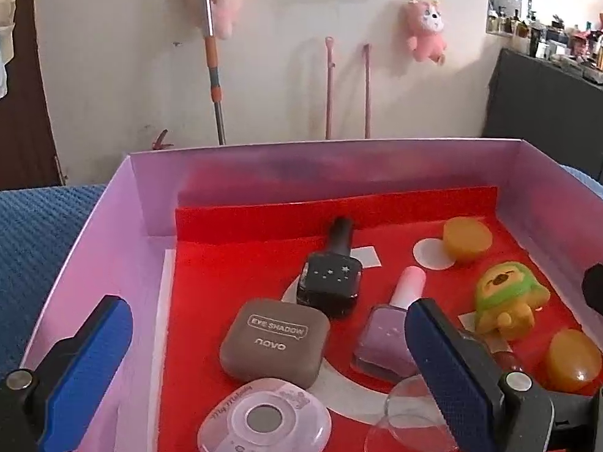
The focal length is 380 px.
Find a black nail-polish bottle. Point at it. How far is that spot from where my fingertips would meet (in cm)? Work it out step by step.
Where the fingertips would meet: at (265, 297), depth: about 13.1 cm
Black nail-polish bottle: at (331, 279), depth: about 20.2 cm
Ahead = object depth - fingertip depth = 20.2 - 13.1 = 7.1 cm
Right of the fingertips: about 3.6 cm
Down from the fingertips: about 1.0 cm
Straight-line distance = sqrt(ahead^2 + right^2 + down^2) = sqrt(7.1^2 + 3.6^2 + 1.0^2) = 8.0 cm
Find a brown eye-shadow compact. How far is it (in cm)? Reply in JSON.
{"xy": [276, 346], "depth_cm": 16.6}
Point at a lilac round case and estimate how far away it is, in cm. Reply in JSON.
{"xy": [264, 435], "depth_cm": 11.9}
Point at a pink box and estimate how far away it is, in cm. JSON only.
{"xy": [123, 248], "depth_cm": 21.1}
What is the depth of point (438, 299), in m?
0.210
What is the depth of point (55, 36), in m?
1.110
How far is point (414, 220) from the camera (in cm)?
26.9
